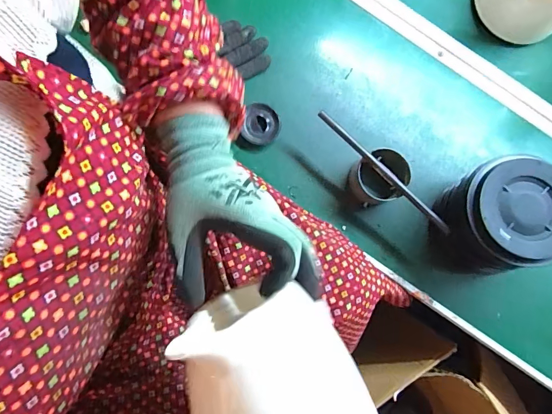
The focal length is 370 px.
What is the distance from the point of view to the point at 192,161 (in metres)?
0.304

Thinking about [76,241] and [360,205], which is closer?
[76,241]

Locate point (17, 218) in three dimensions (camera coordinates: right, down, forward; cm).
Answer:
(-15.3, 0.7, 21.6)

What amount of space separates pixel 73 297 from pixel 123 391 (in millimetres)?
206

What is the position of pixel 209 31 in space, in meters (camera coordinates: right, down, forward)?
(-0.061, -0.161, 0.339)

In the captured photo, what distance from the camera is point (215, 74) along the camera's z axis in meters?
0.301

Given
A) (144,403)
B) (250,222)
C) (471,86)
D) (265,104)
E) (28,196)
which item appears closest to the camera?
(28,196)

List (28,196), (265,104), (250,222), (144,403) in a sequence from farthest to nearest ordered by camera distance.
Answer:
(265,104) → (144,403) → (250,222) → (28,196)

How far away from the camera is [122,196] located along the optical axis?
26.6 cm

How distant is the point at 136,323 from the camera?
1.287 ft

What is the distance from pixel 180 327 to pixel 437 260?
0.379 metres

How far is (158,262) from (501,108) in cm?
58.2

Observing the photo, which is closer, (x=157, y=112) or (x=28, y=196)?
(x=28, y=196)

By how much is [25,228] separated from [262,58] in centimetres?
45.1

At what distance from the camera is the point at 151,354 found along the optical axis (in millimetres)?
436

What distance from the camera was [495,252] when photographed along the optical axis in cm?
46.9

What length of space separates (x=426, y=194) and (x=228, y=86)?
388 millimetres

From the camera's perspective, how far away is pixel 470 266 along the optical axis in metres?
0.534

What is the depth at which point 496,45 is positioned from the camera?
627mm

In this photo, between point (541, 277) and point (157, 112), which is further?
point (541, 277)

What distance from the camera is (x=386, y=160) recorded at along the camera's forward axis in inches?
20.86

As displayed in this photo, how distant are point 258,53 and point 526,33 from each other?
41.9 centimetres

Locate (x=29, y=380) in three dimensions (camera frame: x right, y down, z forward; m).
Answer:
(-0.158, 0.111, 0.233)
